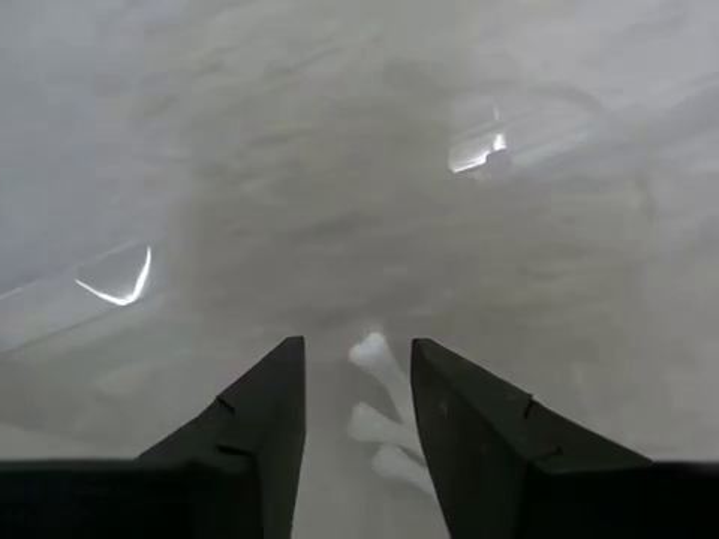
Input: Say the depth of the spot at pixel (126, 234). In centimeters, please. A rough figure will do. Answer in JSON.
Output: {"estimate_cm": 11}
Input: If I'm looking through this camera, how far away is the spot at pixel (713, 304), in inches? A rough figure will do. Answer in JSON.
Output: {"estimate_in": 4}
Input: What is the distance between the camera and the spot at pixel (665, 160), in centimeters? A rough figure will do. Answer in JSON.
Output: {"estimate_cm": 10}
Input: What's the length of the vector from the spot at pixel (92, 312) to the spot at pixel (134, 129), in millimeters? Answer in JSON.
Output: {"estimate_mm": 47}
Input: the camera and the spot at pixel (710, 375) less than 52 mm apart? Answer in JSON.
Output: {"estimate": false}
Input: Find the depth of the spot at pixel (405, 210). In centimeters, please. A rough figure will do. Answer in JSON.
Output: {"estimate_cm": 11}
